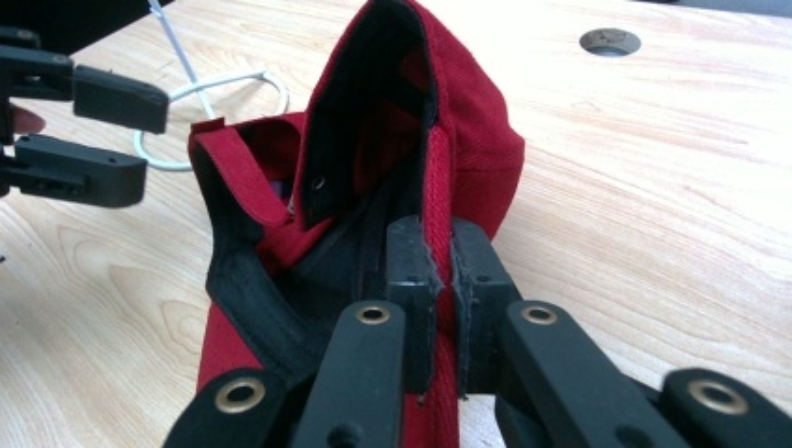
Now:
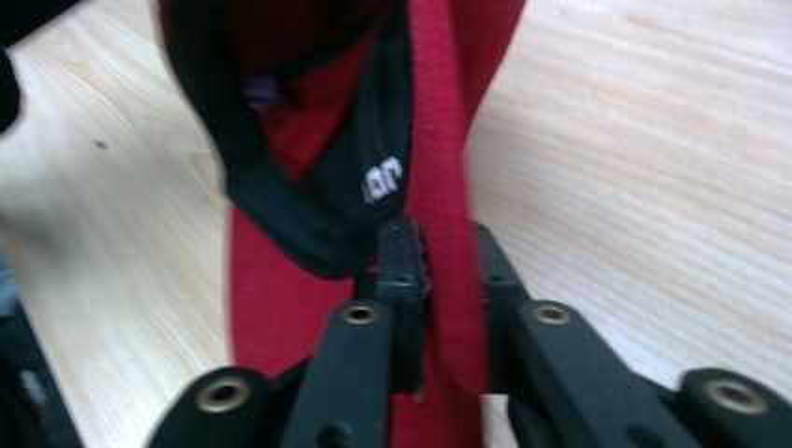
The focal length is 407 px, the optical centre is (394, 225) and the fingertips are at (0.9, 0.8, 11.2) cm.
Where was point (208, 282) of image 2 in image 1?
[127, 410]
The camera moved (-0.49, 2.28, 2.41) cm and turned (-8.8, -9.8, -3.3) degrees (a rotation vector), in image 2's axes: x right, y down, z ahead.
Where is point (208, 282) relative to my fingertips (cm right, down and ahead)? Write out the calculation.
Match in image 1: (127, 410)
Lens distortion: small
Corrected for the turn = (127, 410) rotated by (8.8, 9.8, 3.3) degrees = (221, 315)
Parallax in y = 315 - 282 = 33 px
Pixels from centre = 315 - 225 = 90 px
Depth = (focal length · move down - pixels from centre · move ahead) / parallax = (407 · 2.28 - 90 · 2.41) / 33 = (927.96 - 216.9) / 33 = 711.06 / 33 = 21.5 cm
Right of the camera = (x - centre x) · depth / focal length = (208 - 394) · 21.5 / 407 = -9.8 cm
Down from the camera = (y - centre y) · depth / focal length = (282 - 225) · 21.5 / 407 = 3.0 cm
From the fingertips = (right, down, depth) - fingertips = (-9.8, 3.0, 21.5) - (0.9, 0.8, 11.2) = (-10.7, 2.2, 10.3) cm
If I closed now, would that point be between the fingertips? no
